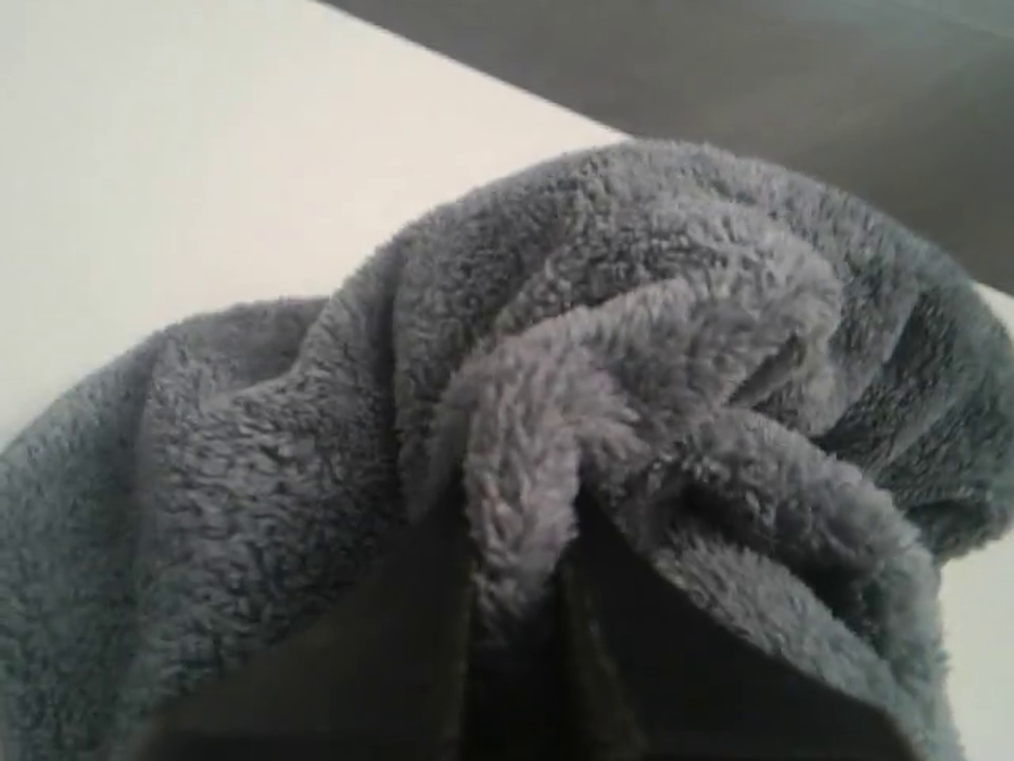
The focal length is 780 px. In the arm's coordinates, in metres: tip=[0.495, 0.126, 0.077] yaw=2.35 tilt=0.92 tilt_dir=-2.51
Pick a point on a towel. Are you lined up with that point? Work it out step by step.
Towel: at (636, 324)
Where the gripper would land if lowered vertically: (516, 568)
Error right in the picture ≈ 0.012 m
Error up in the picture ≈ 0.029 m
Picture right, in the arm's axes = (cos(yaw), sin(yaw)) = (cos(2.35), sin(2.35)) = (-0.703, 0.711)
Picture up, in the arm's axes = (-sin(yaw), cos(yaw)) = (-0.711, -0.703)
Move = error right × picture right + error up × picture up = 0.012 × (-0.703, 0.711) + 0.029 × (-0.711, -0.703) = (-0.029, -0.012) m
Target = tip + move = (0.495, 0.126) + (-0.029, -0.012) = (0.466, 0.114) m
Length of the move = √((-0.029)² + (-0.012)²) = 0.031 m
Lined up (within 0.02 m)? 0.031 ≥ 0.02, so no
